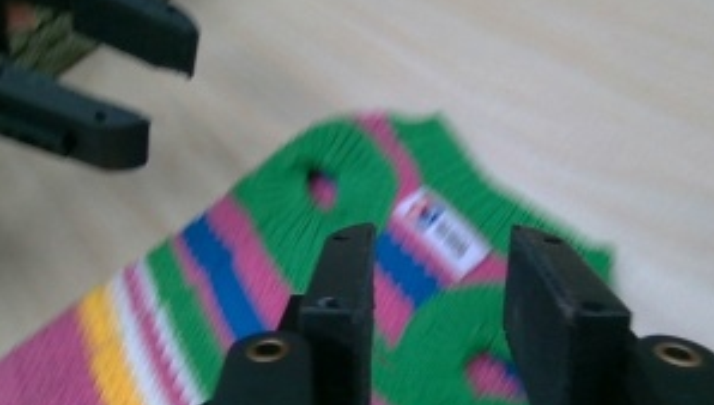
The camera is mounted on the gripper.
Under 30 cm from the camera, the spot at (513, 140)? Return a boolean. Answer: true
Say which is more distant from the camera: the spot at (437, 85) or the spot at (633, 140). Answer: the spot at (437, 85)
Is the spot at (171, 276) more remote from the camera than the spot at (384, 372)? Return a boolean. Answer: true
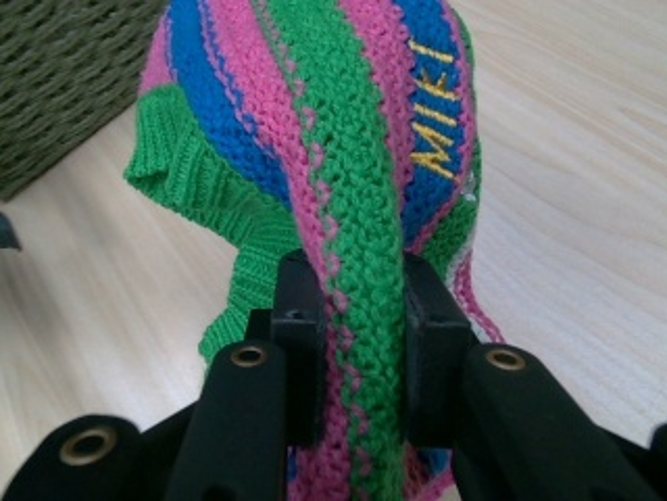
Under 40 cm from the camera, the spot at (524, 115)? Return a boolean. Answer: true
Say which is more distant from the camera: the spot at (284, 111) or the spot at (63, 410). Answer: the spot at (63, 410)
Is the spot at (232, 21) more remote from the camera than the spot at (42, 312)? Return a boolean. Answer: false
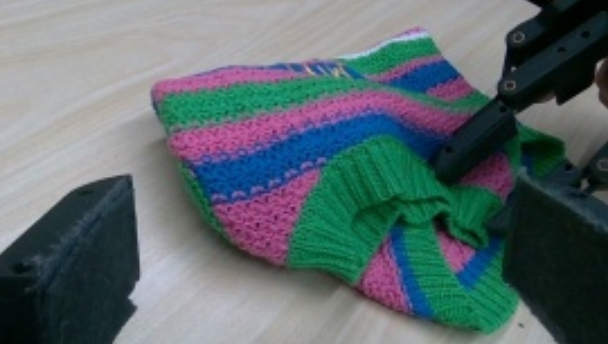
Under 60 cm from the camera, the spot at (120, 50)? Return a boolean. Answer: true
Say which is more distant from the camera: the spot at (79, 336) or the spot at (347, 93). Answer: the spot at (347, 93)
Is the spot at (203, 66) more remote from the camera than the spot at (350, 243)? Return a boolean. Answer: true
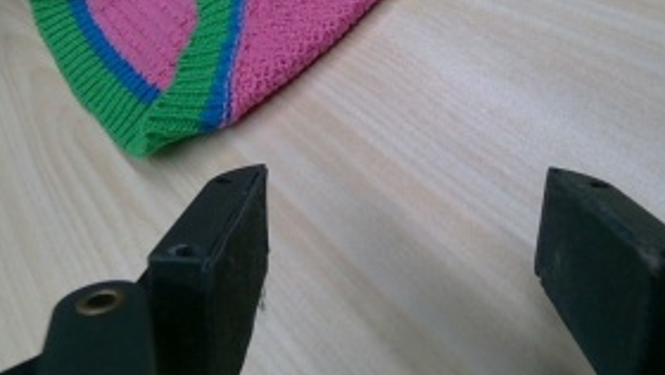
Under 38 cm from the camera, the spot at (184, 89)? Return a boolean. Answer: true
Say which is more distant from the camera: the spot at (583, 53) or the spot at (5, 338). Answer: the spot at (5, 338)
Is the spot at (395, 255) more remote from the camera than the spot at (452, 13)? Return a boolean. Answer: false
